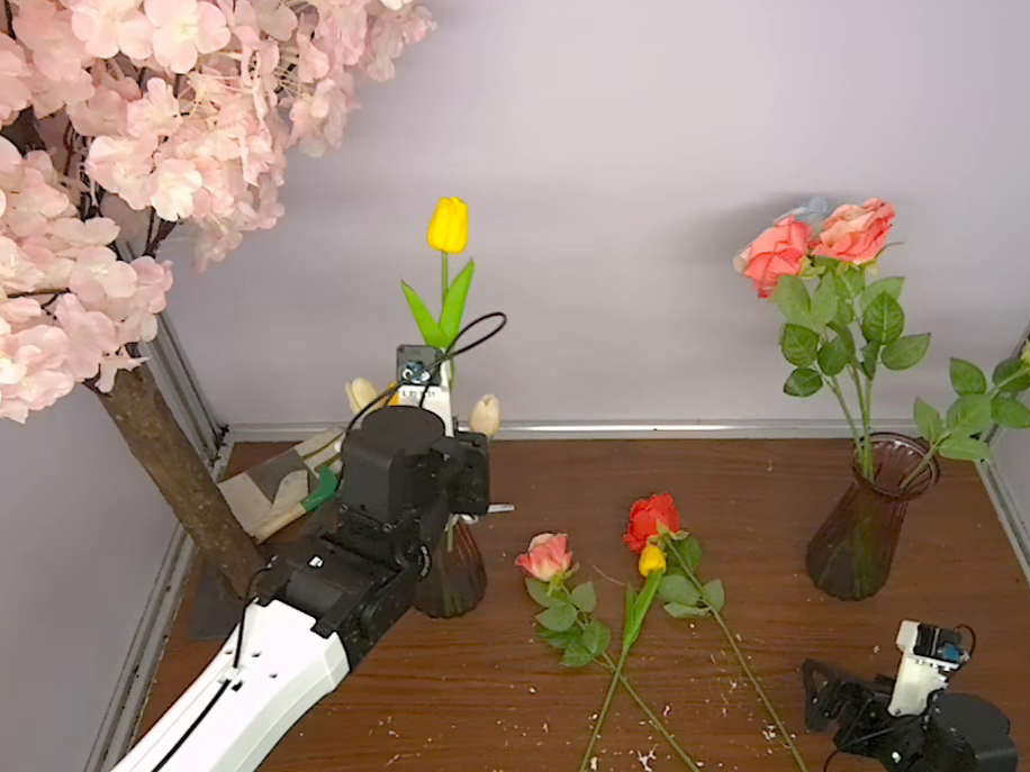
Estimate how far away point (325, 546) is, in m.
0.560
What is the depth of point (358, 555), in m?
0.574
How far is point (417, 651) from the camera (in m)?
0.995
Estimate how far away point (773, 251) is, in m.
0.807
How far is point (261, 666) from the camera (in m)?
0.486
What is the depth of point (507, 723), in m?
0.939
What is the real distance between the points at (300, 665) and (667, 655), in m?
0.589
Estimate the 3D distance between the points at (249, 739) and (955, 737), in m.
0.530
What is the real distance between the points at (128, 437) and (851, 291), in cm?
74.3
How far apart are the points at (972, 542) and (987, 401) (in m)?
0.313
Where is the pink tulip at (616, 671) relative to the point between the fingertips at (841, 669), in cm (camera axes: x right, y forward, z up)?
-23.1, 10.3, -2.4
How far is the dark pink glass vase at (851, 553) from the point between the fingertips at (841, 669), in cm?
20.1
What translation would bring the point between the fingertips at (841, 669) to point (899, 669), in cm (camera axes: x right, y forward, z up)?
1.9, -9.8, 2.0
